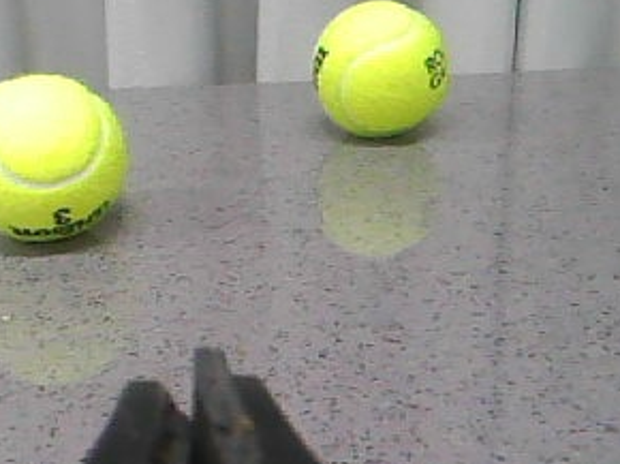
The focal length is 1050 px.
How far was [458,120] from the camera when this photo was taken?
584mm

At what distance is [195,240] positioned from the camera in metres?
0.437

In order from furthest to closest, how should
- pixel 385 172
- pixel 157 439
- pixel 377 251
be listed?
pixel 385 172 > pixel 377 251 > pixel 157 439

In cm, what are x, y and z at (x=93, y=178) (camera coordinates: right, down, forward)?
(-8.7, -2.1, 41.2)

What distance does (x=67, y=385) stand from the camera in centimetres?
32.9

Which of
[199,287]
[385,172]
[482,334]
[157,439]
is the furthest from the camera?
[385,172]

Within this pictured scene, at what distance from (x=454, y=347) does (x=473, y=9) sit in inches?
13.97

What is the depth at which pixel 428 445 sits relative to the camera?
297 millimetres

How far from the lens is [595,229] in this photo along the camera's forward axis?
43.9cm

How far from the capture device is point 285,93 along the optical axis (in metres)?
0.646

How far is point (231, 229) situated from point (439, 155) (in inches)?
5.27

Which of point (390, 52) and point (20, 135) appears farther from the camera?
point (390, 52)

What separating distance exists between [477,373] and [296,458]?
0.245 metres

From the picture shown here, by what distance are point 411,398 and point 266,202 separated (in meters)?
0.175

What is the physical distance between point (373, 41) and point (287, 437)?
438 millimetres

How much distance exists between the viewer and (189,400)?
1.050 feet

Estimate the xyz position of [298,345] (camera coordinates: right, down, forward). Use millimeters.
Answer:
(-4, 38, 352)

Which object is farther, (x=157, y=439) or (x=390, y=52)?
(x=390, y=52)

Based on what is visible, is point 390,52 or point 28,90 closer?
point 28,90

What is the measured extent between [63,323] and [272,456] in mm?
286

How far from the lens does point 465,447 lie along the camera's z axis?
29.6cm

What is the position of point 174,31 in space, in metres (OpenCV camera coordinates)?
(-0.084, -0.125, 0.646)

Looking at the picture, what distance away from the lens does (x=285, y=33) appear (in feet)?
2.140
